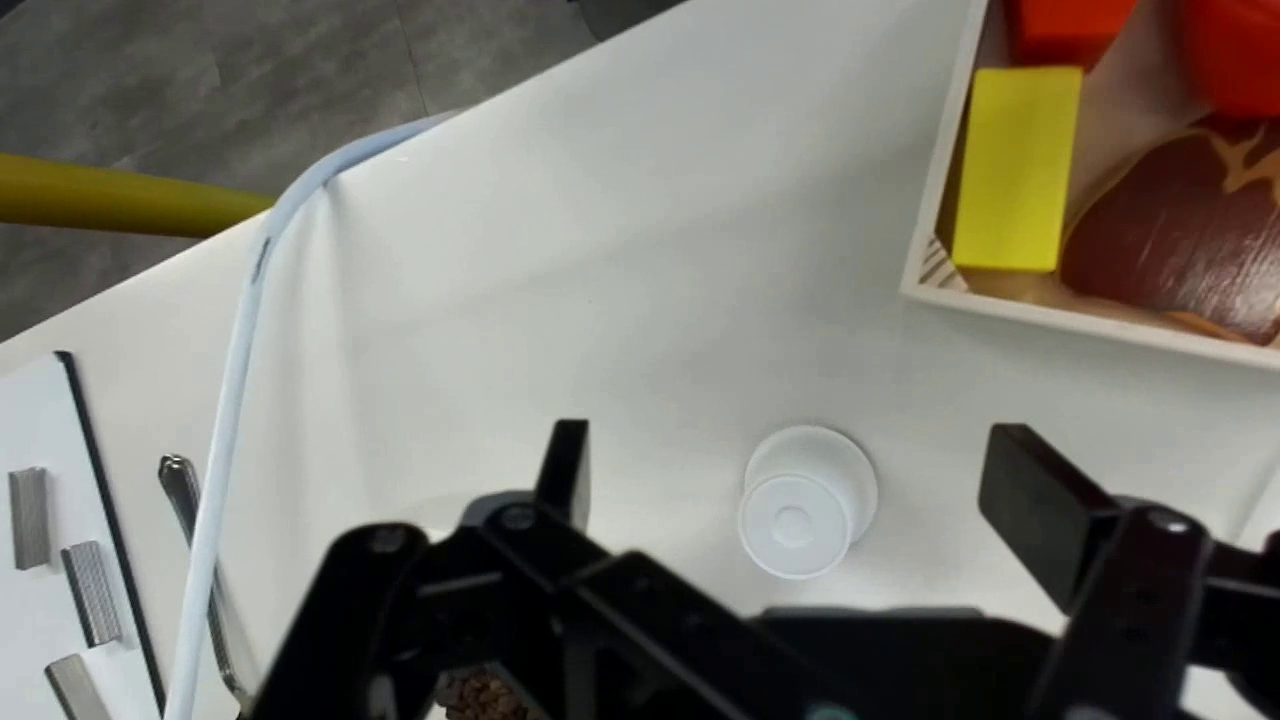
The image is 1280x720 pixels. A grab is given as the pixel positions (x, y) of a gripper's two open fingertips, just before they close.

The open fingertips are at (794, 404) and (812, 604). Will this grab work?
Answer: Yes

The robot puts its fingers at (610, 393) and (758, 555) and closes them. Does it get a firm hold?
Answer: No

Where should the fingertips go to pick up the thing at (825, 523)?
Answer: [[747, 447], [882, 548]]

